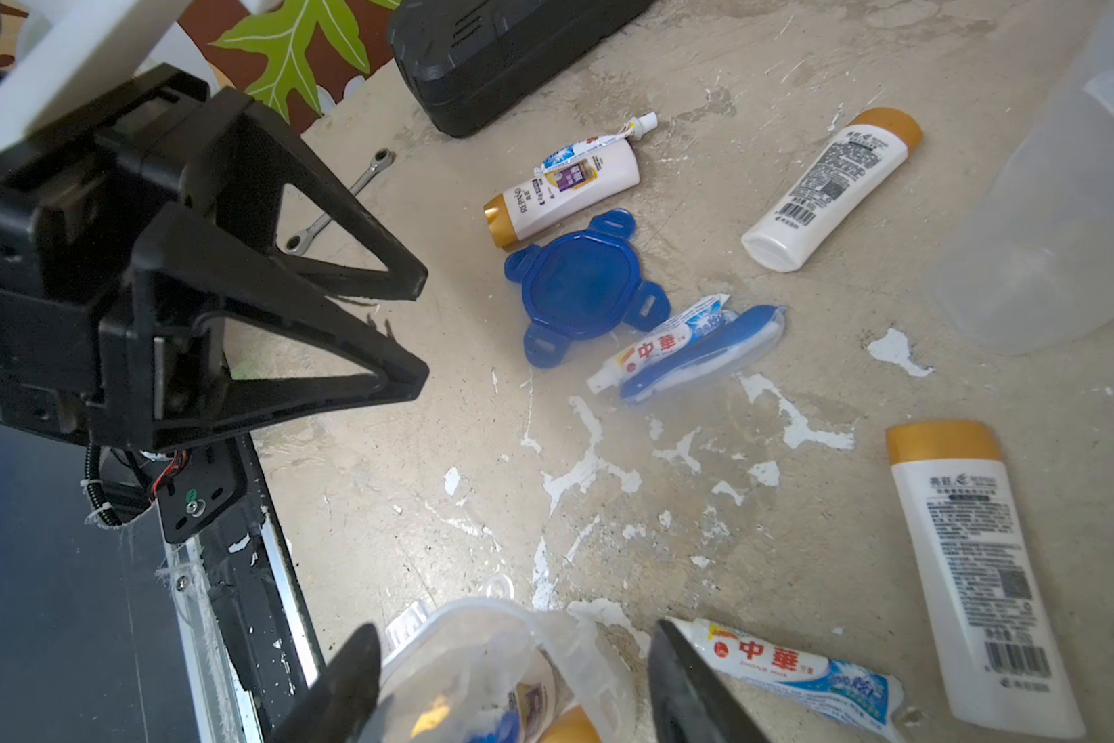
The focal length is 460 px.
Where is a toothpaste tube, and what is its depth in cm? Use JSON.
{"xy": [700, 320], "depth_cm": 28.5}
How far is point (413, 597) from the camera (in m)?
0.290
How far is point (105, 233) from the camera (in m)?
0.112
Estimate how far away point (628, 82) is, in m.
0.400
